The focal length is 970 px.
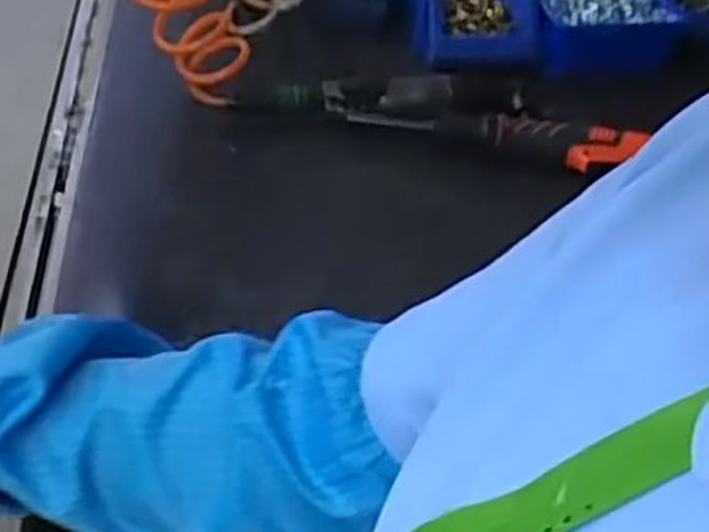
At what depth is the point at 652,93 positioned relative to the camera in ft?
3.259

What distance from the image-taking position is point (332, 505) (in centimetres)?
42.4

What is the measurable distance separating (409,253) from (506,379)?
1.684ft

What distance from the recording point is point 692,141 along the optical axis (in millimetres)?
310

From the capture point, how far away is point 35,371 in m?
0.464

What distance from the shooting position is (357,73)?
3.002 ft

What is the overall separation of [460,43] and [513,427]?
686mm

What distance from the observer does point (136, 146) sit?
823mm

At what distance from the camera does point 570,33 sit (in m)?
0.982

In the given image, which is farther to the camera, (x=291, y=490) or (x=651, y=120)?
(x=651, y=120)

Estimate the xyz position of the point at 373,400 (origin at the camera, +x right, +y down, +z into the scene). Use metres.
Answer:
(0.008, 0.055, 0.403)

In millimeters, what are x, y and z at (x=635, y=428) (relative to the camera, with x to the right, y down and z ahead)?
(77, 44, 273)

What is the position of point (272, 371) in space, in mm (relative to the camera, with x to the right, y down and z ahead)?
(-38, 49, 446)

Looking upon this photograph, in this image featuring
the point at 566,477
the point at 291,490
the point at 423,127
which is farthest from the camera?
the point at 423,127

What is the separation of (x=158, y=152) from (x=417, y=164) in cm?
22.6

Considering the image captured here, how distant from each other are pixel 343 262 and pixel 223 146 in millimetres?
151

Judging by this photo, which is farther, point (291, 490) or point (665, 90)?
point (665, 90)

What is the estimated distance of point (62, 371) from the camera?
1.545 ft

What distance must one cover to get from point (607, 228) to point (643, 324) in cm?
3.8

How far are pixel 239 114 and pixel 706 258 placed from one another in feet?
2.098

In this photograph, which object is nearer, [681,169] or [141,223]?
[681,169]

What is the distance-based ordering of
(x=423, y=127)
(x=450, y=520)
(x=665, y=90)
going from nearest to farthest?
1. (x=450, y=520)
2. (x=423, y=127)
3. (x=665, y=90)

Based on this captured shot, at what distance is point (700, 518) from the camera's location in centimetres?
21.3
